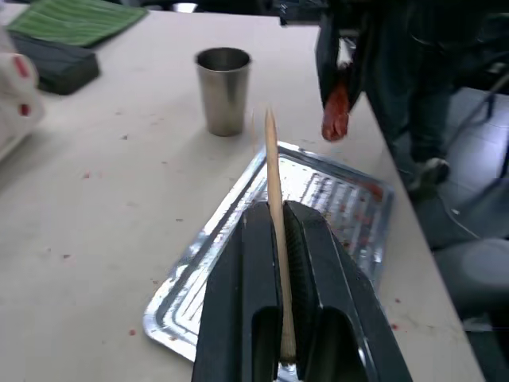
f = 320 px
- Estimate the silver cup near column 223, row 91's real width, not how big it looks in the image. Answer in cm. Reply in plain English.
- Just about 4.9 cm.
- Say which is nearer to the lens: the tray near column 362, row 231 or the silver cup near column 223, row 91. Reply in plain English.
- The tray is closer.
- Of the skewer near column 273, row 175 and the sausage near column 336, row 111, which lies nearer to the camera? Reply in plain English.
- The skewer is nearer.
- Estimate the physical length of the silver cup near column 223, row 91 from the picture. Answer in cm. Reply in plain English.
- Somewhere around 9.5 cm.
